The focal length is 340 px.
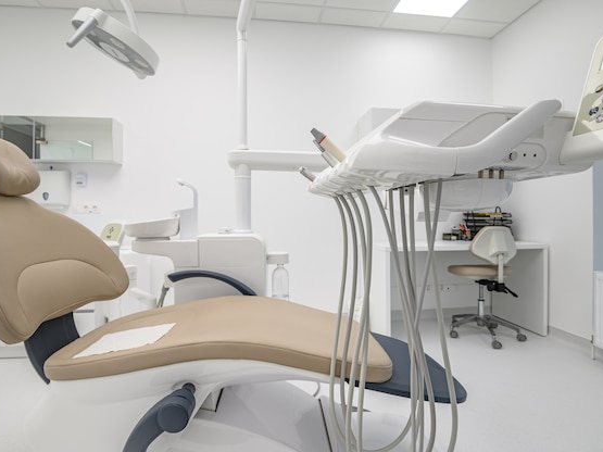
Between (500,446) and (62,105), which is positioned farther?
(62,105)

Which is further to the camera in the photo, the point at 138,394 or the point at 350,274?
the point at 350,274

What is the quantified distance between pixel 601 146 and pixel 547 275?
2499 mm

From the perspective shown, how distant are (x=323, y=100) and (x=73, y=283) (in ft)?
8.80

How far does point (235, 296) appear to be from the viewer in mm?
1330

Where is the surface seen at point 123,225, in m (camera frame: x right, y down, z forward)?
(-1.31, 0.00, 2.49)

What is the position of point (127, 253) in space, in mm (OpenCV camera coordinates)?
(-1254, 200, 2440)

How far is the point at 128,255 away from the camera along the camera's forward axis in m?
2.46

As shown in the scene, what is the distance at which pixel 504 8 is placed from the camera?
2931 mm

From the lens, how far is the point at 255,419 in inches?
35.5

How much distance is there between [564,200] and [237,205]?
8.28ft

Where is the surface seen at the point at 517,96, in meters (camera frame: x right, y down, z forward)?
(1.93, -1.16, 3.10)

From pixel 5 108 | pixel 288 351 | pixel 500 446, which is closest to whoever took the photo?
pixel 288 351

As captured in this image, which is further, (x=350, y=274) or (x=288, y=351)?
(x=350, y=274)

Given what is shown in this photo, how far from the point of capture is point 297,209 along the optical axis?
122 inches

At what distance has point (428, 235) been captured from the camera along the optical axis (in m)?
0.65

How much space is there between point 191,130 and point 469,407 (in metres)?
2.80

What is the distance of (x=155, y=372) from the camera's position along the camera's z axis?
2.57 ft

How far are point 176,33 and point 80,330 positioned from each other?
2518mm

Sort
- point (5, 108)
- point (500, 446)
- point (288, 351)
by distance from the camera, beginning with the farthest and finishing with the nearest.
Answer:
point (5, 108), point (500, 446), point (288, 351)

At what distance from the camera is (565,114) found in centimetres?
71

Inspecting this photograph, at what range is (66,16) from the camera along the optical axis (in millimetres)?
2847

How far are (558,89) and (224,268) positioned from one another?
288 cm
